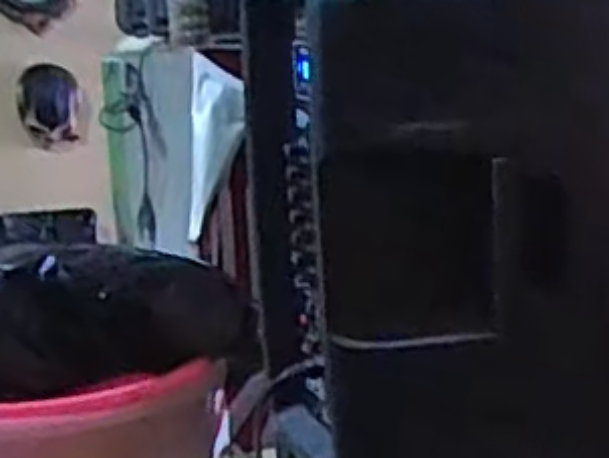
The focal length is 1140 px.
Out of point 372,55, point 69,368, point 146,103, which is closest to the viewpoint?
point 69,368

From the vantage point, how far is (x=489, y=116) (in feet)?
2.91

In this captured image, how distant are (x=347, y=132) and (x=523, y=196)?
0.15 metres

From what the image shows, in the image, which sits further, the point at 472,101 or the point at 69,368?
the point at 472,101

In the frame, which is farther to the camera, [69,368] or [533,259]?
[533,259]

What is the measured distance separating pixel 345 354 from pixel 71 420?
26.1cm

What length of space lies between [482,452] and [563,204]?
0.21m

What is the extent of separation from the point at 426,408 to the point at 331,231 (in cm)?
16.2

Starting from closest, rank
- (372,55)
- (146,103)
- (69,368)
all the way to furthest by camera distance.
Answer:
(69,368) < (372,55) < (146,103)

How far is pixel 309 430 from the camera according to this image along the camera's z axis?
1123 mm

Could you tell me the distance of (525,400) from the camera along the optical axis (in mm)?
910

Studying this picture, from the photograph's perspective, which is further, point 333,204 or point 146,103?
point 146,103

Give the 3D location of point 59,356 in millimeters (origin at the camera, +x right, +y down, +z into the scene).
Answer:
(-165, 86, 787)

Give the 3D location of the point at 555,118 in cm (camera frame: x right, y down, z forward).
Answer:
(19.9, -8.8, 89.6)

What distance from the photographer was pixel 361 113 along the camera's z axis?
0.88m

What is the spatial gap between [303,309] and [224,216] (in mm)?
457

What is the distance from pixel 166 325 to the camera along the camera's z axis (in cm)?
80.5

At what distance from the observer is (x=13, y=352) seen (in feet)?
2.54

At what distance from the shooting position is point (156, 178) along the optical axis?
5.775 ft

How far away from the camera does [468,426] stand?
2.989 feet

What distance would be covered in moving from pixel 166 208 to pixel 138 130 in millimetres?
131

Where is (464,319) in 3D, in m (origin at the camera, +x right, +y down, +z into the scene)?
(0.128, 0.072, 0.903)

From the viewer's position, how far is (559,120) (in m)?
0.90
